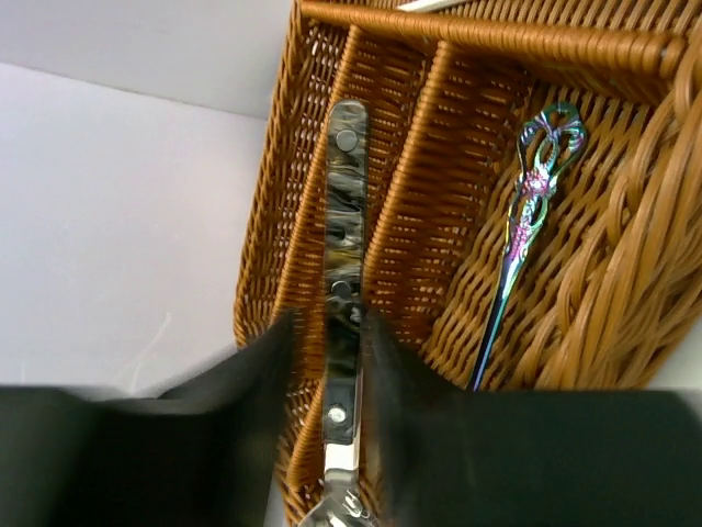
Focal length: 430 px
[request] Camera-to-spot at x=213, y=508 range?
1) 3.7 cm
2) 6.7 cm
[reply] 2) 6.7 cm
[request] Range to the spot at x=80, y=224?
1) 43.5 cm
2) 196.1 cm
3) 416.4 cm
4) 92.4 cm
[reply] 1) 43.5 cm
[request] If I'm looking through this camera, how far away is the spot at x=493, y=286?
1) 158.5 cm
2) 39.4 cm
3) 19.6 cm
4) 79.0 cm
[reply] 3) 19.6 cm
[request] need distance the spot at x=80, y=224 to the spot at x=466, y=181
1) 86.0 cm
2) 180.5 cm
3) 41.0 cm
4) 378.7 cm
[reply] 3) 41.0 cm
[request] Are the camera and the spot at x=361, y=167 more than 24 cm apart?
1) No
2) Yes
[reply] 1) No
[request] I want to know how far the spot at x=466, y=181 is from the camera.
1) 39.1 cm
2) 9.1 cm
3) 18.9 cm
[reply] 3) 18.9 cm
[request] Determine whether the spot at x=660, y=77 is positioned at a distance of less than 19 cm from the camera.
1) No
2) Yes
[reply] 2) Yes
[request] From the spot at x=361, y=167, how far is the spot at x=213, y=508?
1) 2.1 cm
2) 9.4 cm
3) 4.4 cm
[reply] 2) 9.4 cm
